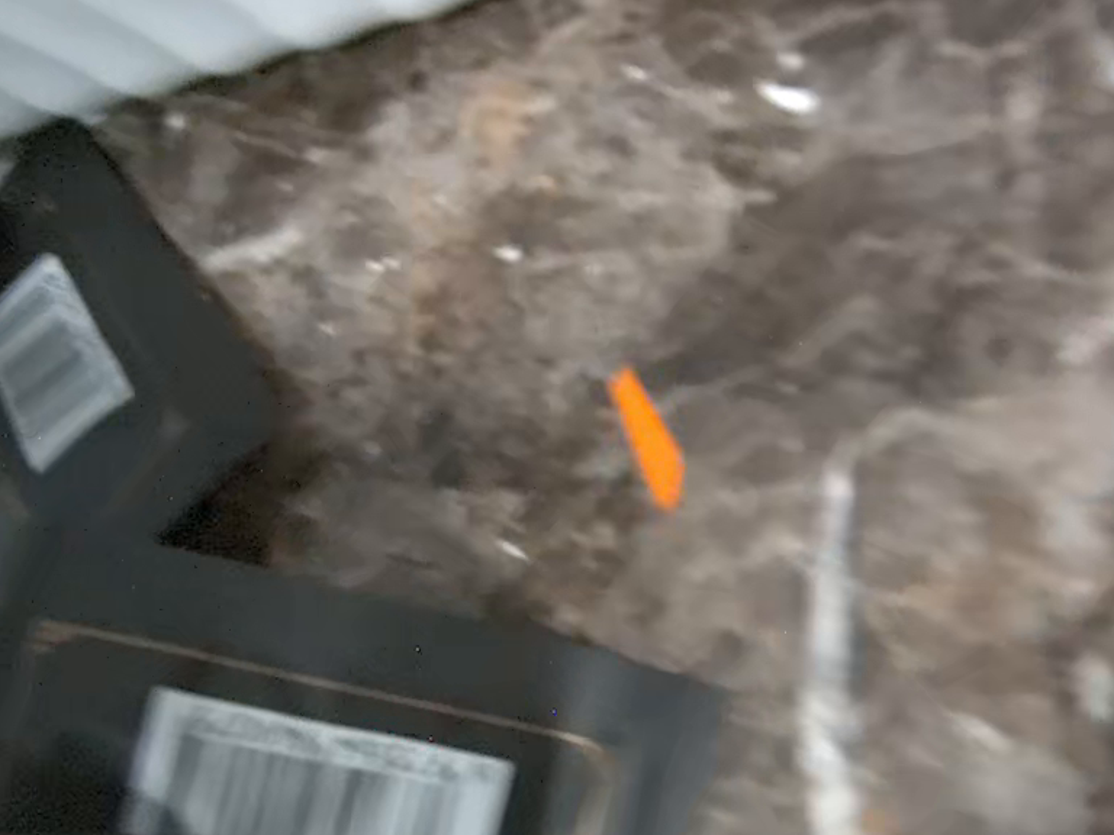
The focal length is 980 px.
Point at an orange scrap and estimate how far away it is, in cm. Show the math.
Location: (652, 442)
Edges: (621, 368), (678, 502)
Apparent size = √((678 - 621)² + (502 - 368)²) = 146 px
Actual size ≈ 1.5 cm
Depth = focal length · actual size / apparent size = 980 · 1.5 / 146 = 10.1 cm
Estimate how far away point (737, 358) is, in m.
0.101
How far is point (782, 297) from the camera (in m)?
0.100
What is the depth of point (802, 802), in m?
0.094
